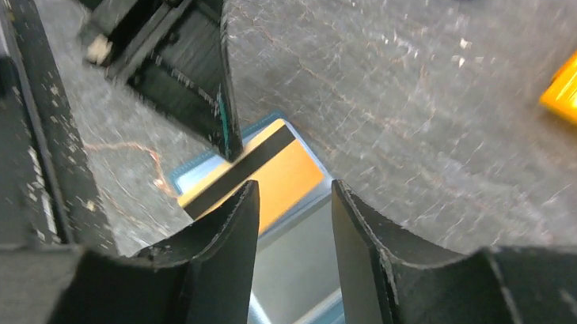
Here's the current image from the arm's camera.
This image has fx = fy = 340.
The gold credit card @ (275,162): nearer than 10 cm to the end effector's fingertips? Yep
